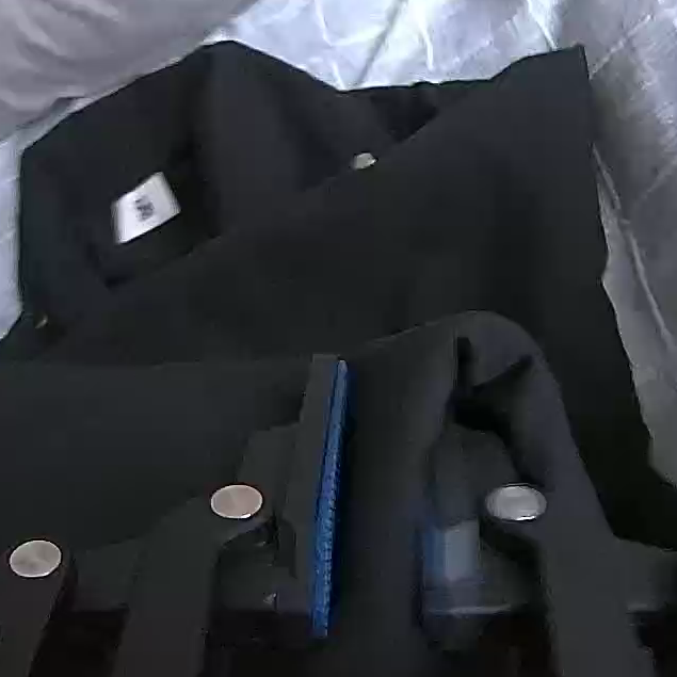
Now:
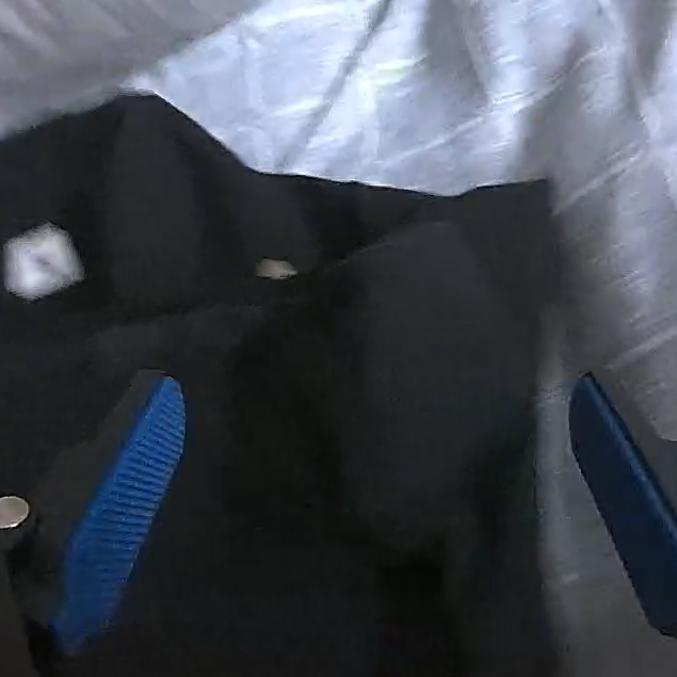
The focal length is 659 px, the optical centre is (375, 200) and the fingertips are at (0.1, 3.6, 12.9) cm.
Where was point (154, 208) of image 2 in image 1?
[247, 132]
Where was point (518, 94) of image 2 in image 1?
out of view
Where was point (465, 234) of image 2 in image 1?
[518, 99]
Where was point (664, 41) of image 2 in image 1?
out of view
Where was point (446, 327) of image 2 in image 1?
[512, 169]
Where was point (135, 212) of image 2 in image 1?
[231, 141]
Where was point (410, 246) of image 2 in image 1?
[468, 112]
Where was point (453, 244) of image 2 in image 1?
[508, 106]
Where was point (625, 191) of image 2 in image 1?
[643, 46]
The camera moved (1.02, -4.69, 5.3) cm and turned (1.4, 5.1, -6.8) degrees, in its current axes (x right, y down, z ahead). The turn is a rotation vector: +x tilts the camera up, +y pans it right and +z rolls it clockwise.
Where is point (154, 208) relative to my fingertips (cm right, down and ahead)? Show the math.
In image 1: (247, 132)
Lens distortion: small
Corrected for the turn = (247, 132) rotated by (-1.4, -5.1, 6.8) degrees = (194, 128)
Disparity in y = 128 - 208 = -80 px
Pixels from centre = 128 - 200 = -72 px
Depth = (focal length * move down - pixels from centre * move ahead) / disparity = (659 * (-4.69) - (-72) * 5.3) / (-80) = (-3090.71 - (-381.6)) / (-80) = -2709.11 / (-80) = 33.9 cm
Right of the camera ≈ -11.9 cm
Down from the camera ≈ 0.4 cm
From the fingertips = (right, down, depth) - fingertips = (-11.9, 0.4, 33.9) - (0.1, 3.6, 12.9) = (-12.0, -3.2, 21.0) cm
Between the fingers? no
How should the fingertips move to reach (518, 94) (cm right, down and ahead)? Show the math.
In image 1: out of view, so can't triangulate
Estimated depth ≈ 29.6 cm
Right of the camera ≈ 6.6 cm
Down from the camera ≈ -4.9 cm
From the fingertips = (right, down, depth) - fingertips = (6.6, -4.9, 29.6) - (0.1, 3.6, 12.9) = (6.5, -8.5, 16.7) cm
Between the fingers? no
